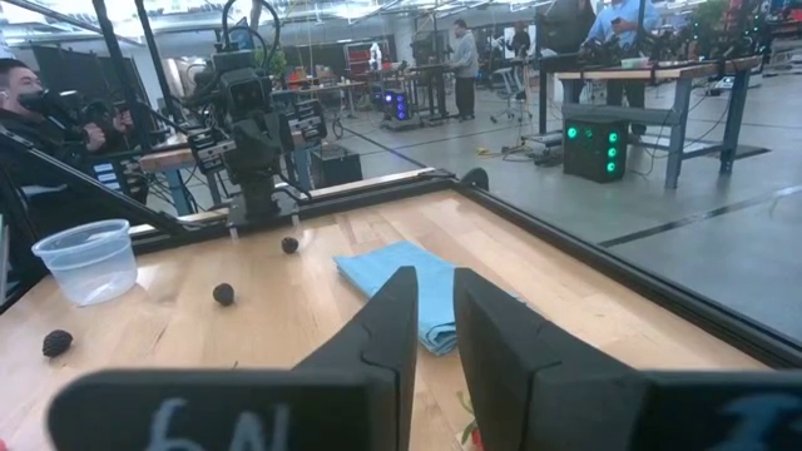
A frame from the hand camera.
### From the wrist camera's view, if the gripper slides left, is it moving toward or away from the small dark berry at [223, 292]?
toward

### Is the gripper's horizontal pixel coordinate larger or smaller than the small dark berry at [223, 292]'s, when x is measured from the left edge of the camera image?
larger

